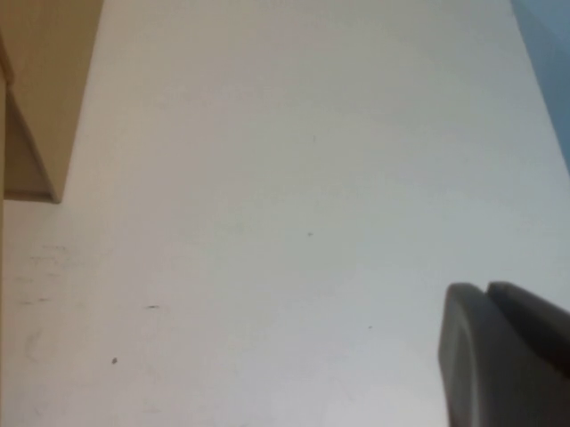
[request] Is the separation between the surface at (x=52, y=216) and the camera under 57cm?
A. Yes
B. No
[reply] A.
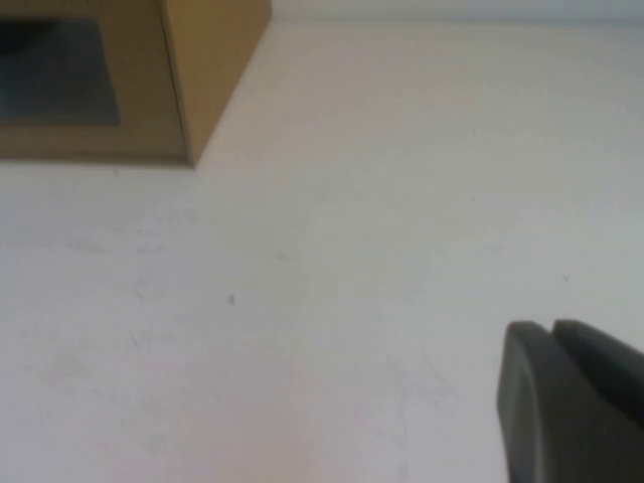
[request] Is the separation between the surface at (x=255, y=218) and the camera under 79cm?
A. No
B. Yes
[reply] B.
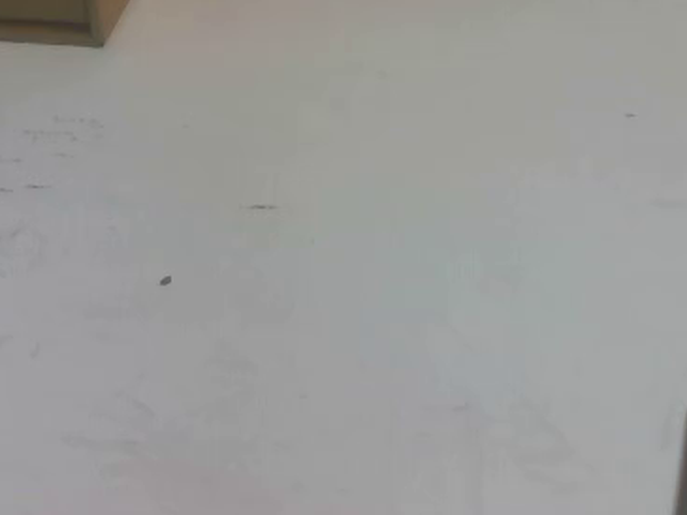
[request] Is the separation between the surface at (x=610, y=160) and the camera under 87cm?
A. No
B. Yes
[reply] B.
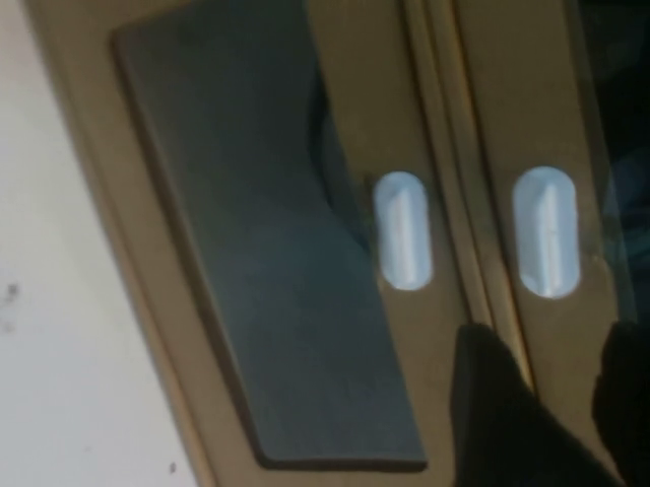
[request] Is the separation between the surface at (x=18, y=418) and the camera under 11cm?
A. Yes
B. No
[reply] B.
